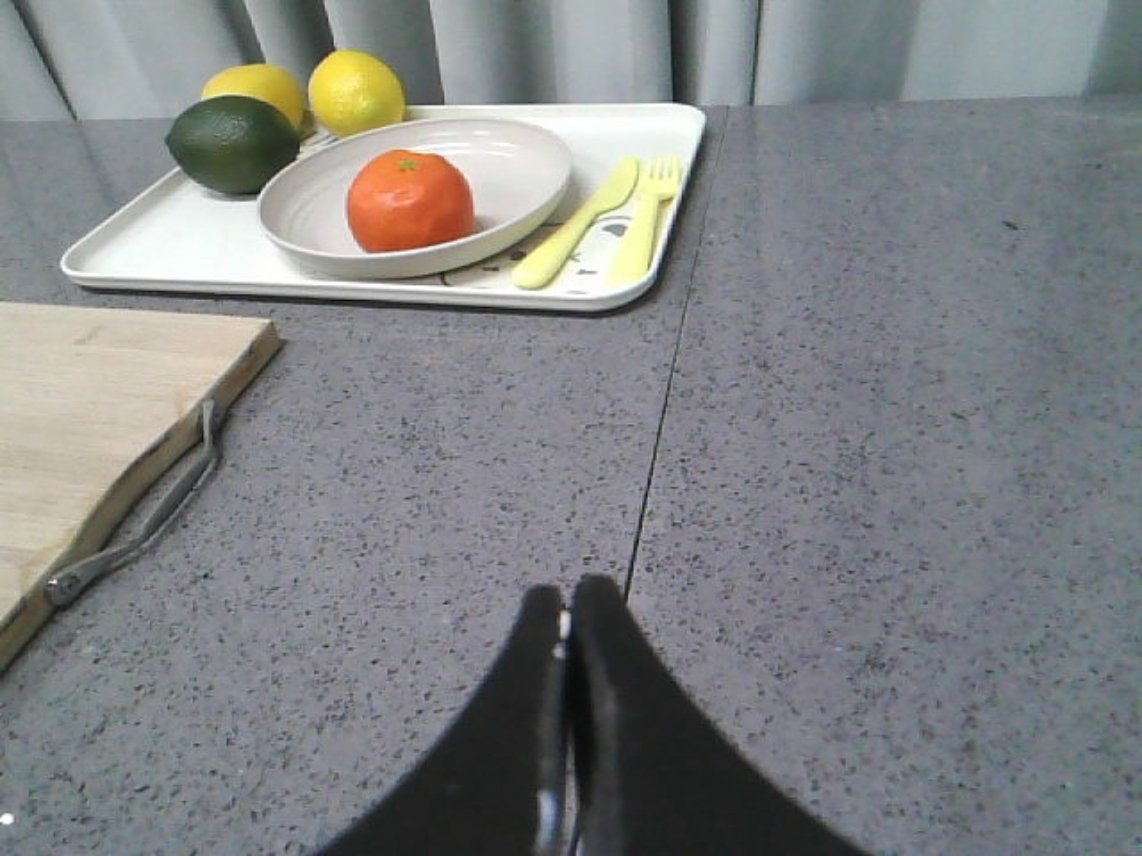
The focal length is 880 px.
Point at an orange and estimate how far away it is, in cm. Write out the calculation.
Position in the image: (411, 197)
Edges: (347, 200), (471, 200)
Size in pixels = 471 − 347 = 124 px
Actual size ≈ 6.9 cm
Distance = focal length × actual size / size in pixels = 880 × 6.9 / 124 = 49.0 cm
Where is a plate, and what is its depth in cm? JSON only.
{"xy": [513, 161], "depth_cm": 61.9}
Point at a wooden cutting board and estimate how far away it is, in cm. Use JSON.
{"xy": [104, 387], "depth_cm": 43.3}
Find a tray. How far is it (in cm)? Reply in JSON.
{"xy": [181, 239], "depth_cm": 58.2}
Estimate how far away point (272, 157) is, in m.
0.607
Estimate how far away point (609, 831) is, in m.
0.064
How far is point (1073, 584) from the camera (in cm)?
30.5
